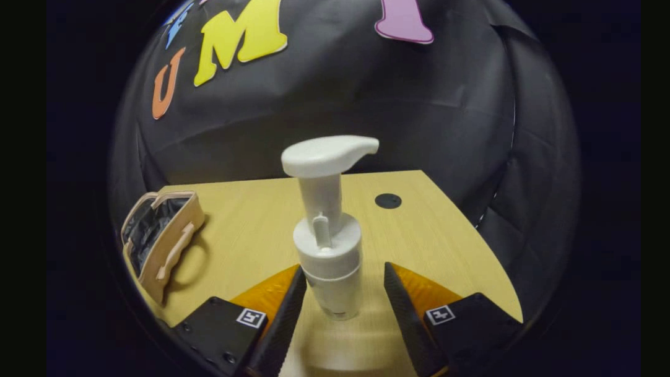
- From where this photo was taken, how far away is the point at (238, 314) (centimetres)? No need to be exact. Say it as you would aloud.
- seven centimetres
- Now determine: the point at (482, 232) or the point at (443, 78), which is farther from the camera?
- the point at (482, 232)
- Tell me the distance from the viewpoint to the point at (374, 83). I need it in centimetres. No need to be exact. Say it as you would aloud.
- forty-five centimetres
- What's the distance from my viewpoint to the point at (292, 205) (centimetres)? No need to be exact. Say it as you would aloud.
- forty-two centimetres
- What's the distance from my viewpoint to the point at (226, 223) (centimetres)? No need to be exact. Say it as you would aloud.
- thirty-eight centimetres
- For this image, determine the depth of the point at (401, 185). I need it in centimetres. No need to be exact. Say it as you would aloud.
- forty-six centimetres
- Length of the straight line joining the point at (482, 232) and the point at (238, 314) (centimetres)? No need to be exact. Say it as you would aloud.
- eighty-five centimetres
